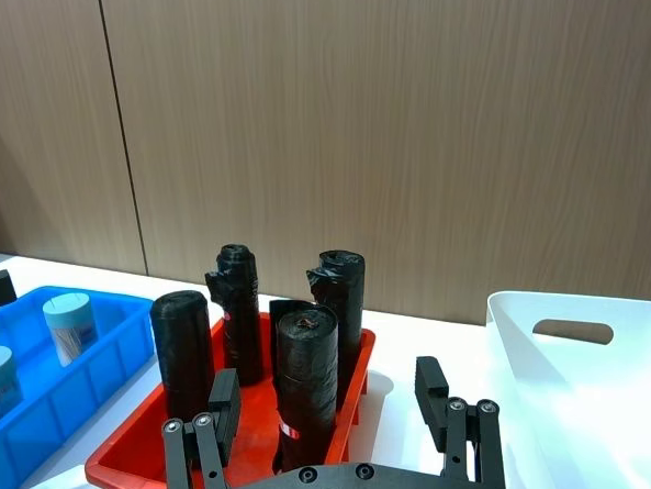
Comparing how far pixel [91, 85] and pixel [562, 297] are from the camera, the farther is pixel [91, 85].
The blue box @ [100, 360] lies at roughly 45.3 cm from the camera.
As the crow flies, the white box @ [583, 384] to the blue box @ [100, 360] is 52.1 cm.
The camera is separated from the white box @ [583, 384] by 47.2 cm.
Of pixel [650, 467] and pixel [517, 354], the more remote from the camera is pixel [517, 354].
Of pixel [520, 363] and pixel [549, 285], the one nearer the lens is pixel [520, 363].
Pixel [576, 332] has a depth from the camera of 57.5 cm.
